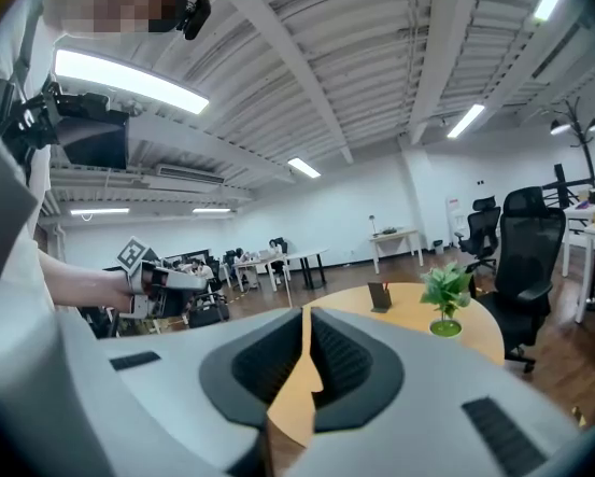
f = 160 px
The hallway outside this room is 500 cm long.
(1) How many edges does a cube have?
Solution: 12 edges
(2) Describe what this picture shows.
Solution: A wide-angle view of a bright office with a gripper's jaws in front of a round wooden table holding a potted plant, with black office chairs, desks and people around the room.
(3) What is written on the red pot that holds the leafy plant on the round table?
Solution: The pot is green, not red.
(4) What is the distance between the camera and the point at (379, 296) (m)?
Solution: around 0.74 meters
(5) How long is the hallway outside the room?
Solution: 500 cm
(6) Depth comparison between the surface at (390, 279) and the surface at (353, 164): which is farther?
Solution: the surface at (353, 164)
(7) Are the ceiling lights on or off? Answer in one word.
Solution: On
